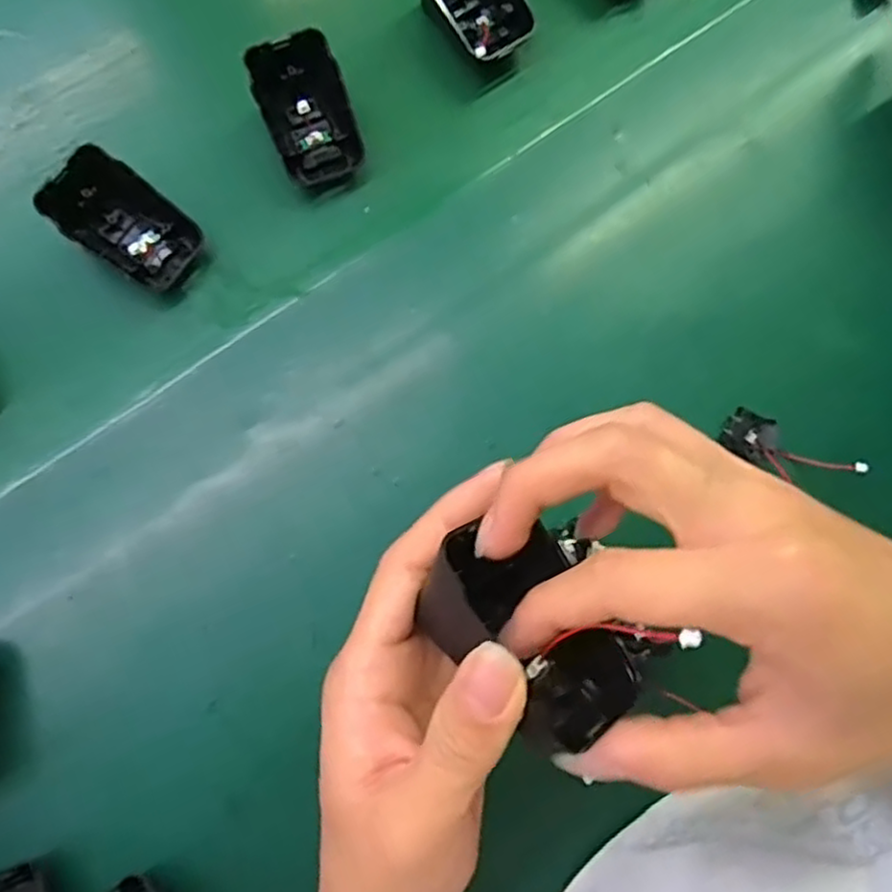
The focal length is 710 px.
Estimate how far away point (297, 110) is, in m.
0.361
